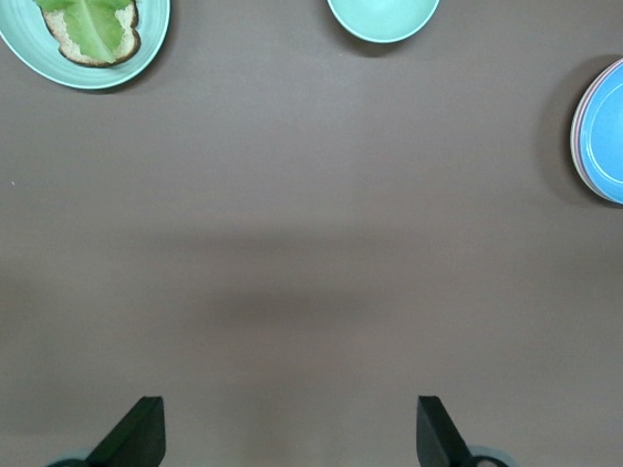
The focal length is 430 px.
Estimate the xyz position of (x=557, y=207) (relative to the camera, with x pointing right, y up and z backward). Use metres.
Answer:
(0.346, 0.036, -0.595)

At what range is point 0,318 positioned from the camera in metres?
0.587

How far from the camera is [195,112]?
54.4 centimetres

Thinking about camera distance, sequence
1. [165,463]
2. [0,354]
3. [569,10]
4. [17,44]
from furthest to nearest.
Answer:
[165,463] → [0,354] → [569,10] → [17,44]

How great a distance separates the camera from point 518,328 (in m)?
0.631

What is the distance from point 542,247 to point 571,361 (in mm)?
197

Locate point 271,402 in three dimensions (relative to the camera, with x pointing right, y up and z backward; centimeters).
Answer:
(-5.9, -25.3, -63.6)

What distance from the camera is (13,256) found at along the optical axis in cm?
57.0

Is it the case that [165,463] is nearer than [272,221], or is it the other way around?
[272,221]

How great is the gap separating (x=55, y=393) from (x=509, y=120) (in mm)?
741

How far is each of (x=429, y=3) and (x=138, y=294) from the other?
51.7 cm

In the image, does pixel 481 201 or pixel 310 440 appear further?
pixel 310 440

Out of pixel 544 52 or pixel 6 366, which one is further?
pixel 6 366

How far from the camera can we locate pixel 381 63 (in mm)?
543

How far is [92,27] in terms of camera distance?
47.5cm

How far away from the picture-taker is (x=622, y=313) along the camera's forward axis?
63.5cm

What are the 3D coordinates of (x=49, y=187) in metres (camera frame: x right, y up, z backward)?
(-0.337, 0.059, -0.554)

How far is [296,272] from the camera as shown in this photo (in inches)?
23.41

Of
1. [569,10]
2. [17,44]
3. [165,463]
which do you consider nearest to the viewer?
[17,44]

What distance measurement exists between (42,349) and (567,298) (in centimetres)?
76.1

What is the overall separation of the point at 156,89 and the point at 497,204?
0.473 meters

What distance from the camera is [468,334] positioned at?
0.629 meters

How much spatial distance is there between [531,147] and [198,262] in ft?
1.567
